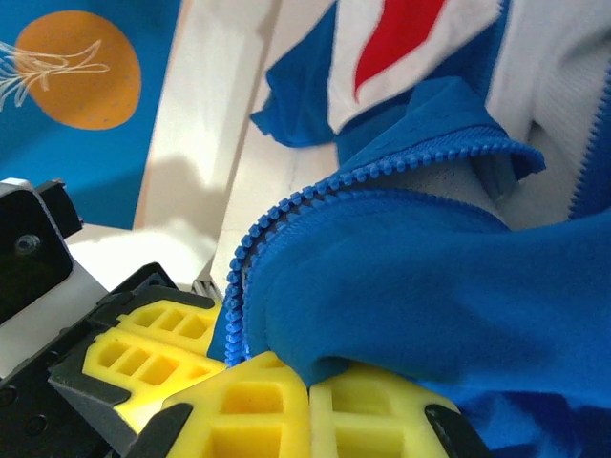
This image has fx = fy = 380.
In terms of distance to the camera, which is greater: the spot at (512, 261) or the spot at (164, 289)? Reply in plain English.
=> Measured from the camera, the farther of the spot at (512, 261) and the spot at (164, 289) is the spot at (164, 289).
how far away is the spot at (483, 386) from the camera in this shot
Reply in plain English.
=> The picture puts the spot at (483, 386) at a depth of 66 millimetres.
How far back from the lens is the spot at (366, 389)? Reply in plain English.
=> The spot at (366, 389) has a depth from the camera of 72 millimetres.
How far back from the lens is the spot at (111, 43)? Reply in plain English.
=> The camera is separated from the spot at (111, 43) by 547 millimetres.
